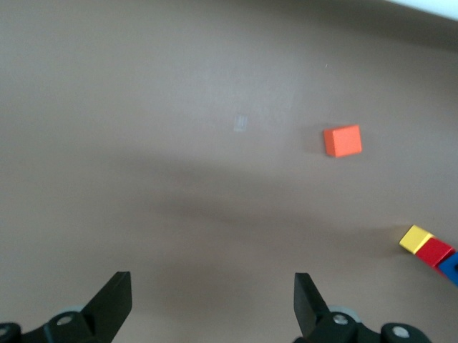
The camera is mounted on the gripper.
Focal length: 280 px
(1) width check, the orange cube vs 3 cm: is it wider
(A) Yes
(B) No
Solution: A
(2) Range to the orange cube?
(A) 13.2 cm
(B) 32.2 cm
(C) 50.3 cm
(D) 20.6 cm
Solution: C
